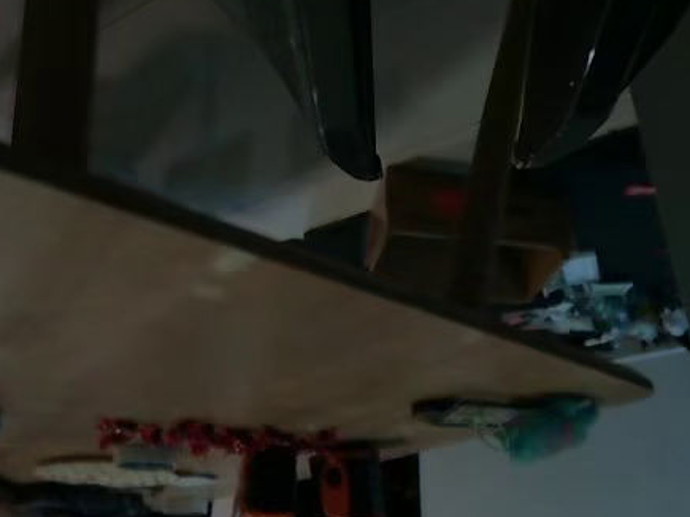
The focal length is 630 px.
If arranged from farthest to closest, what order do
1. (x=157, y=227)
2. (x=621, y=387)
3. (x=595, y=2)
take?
(x=621, y=387), (x=157, y=227), (x=595, y=2)

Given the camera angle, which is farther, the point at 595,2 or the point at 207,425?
the point at 207,425

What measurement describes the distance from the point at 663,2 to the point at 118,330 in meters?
0.42

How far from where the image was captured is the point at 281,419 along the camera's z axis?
0.70 metres

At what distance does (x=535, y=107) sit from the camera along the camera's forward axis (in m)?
0.10

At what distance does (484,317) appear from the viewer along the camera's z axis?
452 millimetres

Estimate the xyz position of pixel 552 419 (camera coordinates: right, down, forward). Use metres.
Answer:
(0.202, 0.155, 0.609)

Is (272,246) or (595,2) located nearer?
(595,2)

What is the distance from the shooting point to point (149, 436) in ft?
2.40

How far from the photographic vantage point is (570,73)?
0.08 meters

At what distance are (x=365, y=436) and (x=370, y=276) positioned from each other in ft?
1.43

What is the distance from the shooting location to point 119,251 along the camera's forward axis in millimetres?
345

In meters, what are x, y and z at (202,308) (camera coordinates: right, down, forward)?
(-0.087, 0.031, 0.409)

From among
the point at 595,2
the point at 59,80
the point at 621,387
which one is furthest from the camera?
the point at 621,387

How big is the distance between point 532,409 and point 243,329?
331mm

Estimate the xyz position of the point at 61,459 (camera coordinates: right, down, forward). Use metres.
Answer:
(-0.370, 0.263, 0.875)

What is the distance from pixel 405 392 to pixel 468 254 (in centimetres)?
18.3

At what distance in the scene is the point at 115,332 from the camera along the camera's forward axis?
1.463ft

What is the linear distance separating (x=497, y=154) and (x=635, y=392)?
1.024ft

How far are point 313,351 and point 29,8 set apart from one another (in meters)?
0.32

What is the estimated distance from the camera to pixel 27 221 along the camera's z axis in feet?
1.05

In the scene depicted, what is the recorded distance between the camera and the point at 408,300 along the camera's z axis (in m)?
0.41

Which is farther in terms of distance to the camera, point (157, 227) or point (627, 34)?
point (157, 227)
